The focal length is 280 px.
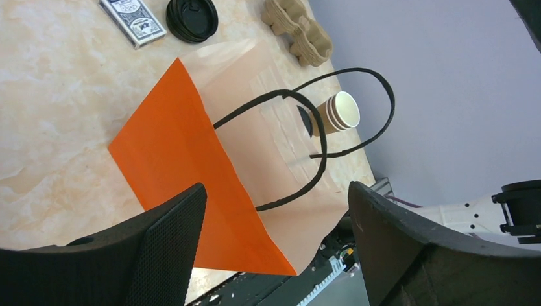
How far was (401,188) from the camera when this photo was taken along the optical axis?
2.872 feet

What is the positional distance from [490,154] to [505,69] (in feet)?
0.680

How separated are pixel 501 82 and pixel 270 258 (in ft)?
2.344

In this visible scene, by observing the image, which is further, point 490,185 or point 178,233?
point 490,185

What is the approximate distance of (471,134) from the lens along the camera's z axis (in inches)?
27.75

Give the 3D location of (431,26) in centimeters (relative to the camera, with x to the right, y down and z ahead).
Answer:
(42.1, -33.0, 71.3)

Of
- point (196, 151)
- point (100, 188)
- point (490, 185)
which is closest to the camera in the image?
point (196, 151)

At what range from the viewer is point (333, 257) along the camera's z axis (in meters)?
0.649

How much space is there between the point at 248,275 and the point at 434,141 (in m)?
0.623

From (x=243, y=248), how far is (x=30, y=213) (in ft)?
0.903

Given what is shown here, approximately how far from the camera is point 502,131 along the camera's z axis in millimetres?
659

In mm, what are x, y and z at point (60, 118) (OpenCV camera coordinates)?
(-293, -47, 392)

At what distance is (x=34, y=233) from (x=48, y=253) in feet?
1.306

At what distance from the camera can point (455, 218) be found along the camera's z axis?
0.488m

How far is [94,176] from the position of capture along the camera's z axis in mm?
401

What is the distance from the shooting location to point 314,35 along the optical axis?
748 millimetres

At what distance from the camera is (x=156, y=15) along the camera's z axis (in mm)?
527

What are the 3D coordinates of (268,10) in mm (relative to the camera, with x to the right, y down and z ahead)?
(-5, -346, 673)

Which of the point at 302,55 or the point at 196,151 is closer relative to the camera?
the point at 196,151

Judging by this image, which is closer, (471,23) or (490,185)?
(471,23)

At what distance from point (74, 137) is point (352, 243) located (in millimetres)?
584

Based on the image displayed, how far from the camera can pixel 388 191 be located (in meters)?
0.888

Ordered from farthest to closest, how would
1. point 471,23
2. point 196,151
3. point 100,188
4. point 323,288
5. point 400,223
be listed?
point 471,23 > point 323,288 > point 100,188 > point 196,151 > point 400,223
